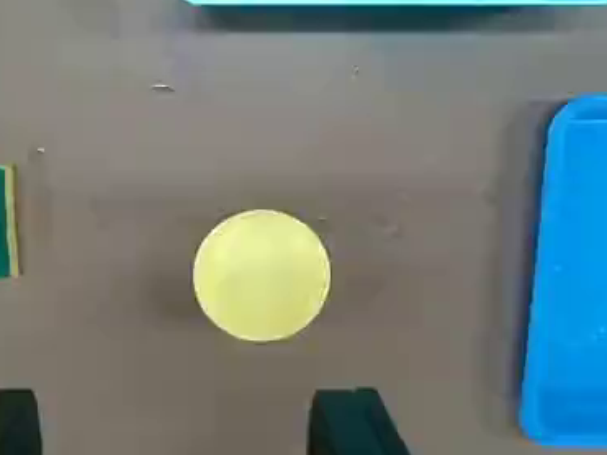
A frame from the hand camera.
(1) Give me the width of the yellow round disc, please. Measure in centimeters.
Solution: Approximately 11.8cm.
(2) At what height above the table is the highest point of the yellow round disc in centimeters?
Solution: Its top is 4.3cm up.
